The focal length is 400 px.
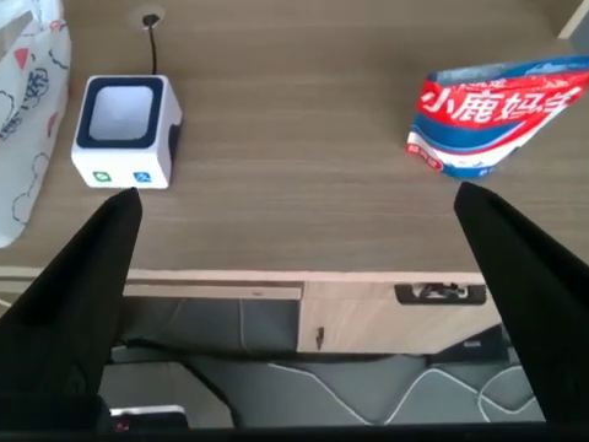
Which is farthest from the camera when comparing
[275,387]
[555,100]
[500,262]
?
[275,387]

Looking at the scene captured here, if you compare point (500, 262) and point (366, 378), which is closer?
point (500, 262)

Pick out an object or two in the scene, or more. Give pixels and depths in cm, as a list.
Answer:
- scanner (124, 129): 40.7 cm
- snack bag (500, 111): 36.9 cm

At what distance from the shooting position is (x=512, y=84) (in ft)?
1.11

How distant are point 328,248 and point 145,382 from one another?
0.75 m

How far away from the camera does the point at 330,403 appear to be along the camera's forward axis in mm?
1005

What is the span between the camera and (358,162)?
439 mm

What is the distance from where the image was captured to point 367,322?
646mm

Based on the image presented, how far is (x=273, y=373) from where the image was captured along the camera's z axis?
3.364 feet

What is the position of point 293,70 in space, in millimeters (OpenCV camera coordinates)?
(-2, -189, 502)

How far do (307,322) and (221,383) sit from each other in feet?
1.57

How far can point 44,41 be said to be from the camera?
1.397 ft

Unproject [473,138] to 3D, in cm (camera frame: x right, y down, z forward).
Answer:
(17.0, -7.9, 39.6)

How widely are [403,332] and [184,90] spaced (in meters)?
0.53

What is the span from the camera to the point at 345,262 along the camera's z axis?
1.265ft

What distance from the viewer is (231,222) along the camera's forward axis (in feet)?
1.30

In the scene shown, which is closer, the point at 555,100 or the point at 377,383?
the point at 555,100

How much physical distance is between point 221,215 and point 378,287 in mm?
214
